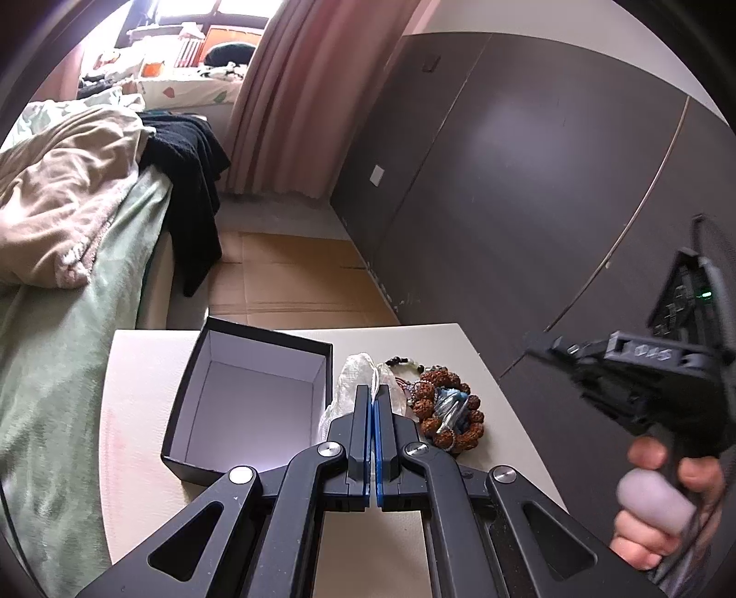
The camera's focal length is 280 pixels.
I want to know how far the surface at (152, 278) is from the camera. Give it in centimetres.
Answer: 46.5 centimetres
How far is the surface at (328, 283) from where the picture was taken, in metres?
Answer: 1.126 metres
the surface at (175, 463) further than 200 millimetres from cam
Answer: no
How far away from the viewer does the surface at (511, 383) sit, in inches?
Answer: 27.1 inches
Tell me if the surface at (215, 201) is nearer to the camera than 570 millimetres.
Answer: no
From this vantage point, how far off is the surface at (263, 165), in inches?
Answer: 49.4 inches
